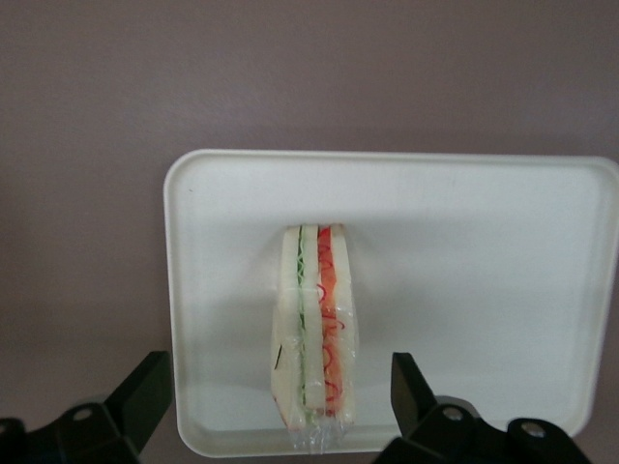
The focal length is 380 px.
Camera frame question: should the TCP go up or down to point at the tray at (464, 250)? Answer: Up
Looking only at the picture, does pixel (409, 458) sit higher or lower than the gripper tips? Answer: Lower
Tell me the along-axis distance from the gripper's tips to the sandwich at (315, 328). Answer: ~7.4 cm
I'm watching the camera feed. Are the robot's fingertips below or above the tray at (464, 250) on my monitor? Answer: Below
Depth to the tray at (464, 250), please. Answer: ~32.1 cm
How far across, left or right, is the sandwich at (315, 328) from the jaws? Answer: 1.5 cm right
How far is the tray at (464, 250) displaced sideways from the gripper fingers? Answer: 14.4 cm right
